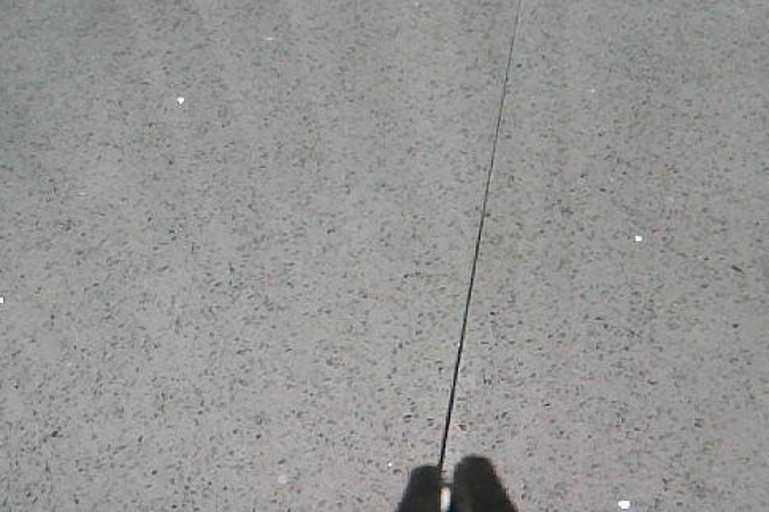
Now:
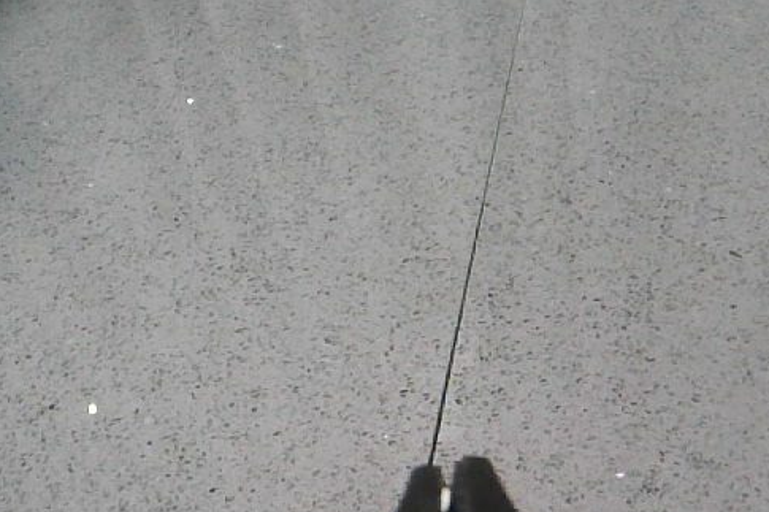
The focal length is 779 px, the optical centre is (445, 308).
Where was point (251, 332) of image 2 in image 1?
[252, 353]
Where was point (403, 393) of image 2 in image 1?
[407, 419]
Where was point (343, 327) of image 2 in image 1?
[345, 348]
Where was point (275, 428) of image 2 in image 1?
[279, 456]
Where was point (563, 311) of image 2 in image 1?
[566, 330]
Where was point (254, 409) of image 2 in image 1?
[258, 436]
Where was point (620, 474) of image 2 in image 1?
[625, 504]
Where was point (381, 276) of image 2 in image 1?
[382, 293]
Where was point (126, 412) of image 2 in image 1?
[129, 440]
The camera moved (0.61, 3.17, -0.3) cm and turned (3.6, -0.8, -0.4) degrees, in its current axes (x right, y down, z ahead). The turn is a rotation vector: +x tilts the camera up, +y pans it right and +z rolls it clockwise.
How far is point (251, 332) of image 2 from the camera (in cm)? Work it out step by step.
Same point in image 1: (252, 353)
Lens distortion: small
Corrected for the turn = (252, 353) rotated by (-3.6, 0.8, 0.4) degrees = (262, 401)
Parallax in y = 401 - 332 = 69 px
Pixels from centre = 401 - 308 = 93 px
Depth = (focal length * move down - pixels from centre * move ahead) / parallax = (779 * 3.17 - 93 * (-0.3)) / 69 = (2469.43 - (-27.9)) / 69 = 2497.33 / 69 = 36.2 cm
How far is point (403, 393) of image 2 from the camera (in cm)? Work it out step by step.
Same point in image 1: (407, 419)
Lens distortion: small
Corrected for the turn = (407, 419) rotated by (-3.6, 0.8, 0.4) degrees = (417, 469)
Parallax in y = 469 - 393 = 76 px
Pixels from centre = 469 - 308 = 161 px
Depth = (focal length * move down - pixels from centre * move ahead) / parallax = (779 * 3.17 - 161 * (-0.3)) / 76 = (2469.43 - (-48.3)) / 76 = 2517.73 / 76 = 33.1 cm
